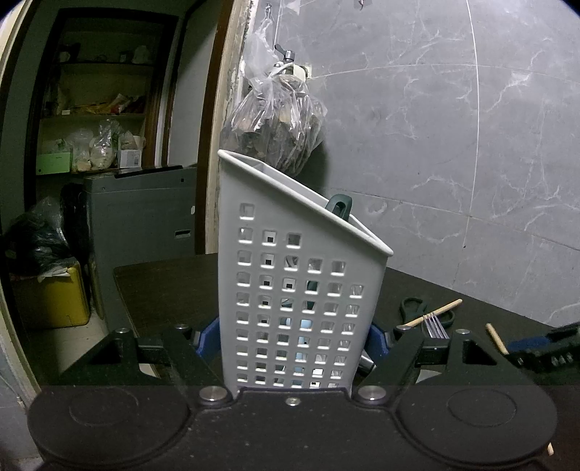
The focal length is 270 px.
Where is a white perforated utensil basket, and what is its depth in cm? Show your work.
Pixel: (301, 274)
Endpoints: (218, 273), (383, 273)
Apparent size = 383 − 218 = 165 px
Physical size ≈ 6.8 cm
Distance from the camera = focal length × physical size ÷ apparent size = 270 × 6.8 ÷ 165 = 11.1 cm
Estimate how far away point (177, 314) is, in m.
0.287
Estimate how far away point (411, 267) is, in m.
0.505
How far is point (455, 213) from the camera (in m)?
0.427
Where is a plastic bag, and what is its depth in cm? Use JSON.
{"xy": [79, 139], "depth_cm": 122.2}
